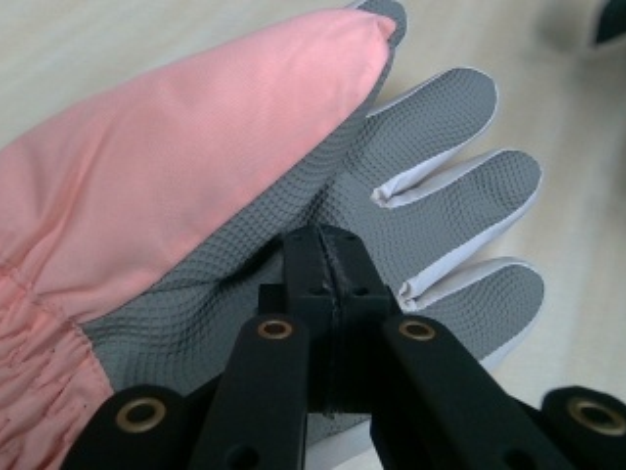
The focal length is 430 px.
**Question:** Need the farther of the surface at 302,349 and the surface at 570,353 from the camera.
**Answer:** The surface at 570,353

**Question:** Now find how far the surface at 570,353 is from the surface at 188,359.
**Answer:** Approx. 13.3 centimeters

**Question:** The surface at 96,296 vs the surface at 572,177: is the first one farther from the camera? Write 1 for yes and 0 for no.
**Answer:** 0

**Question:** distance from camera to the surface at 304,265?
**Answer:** Approx. 9.1 centimeters

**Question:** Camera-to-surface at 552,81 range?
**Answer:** Approx. 20.8 centimeters

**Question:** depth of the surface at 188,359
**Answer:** Approx. 9.4 centimeters

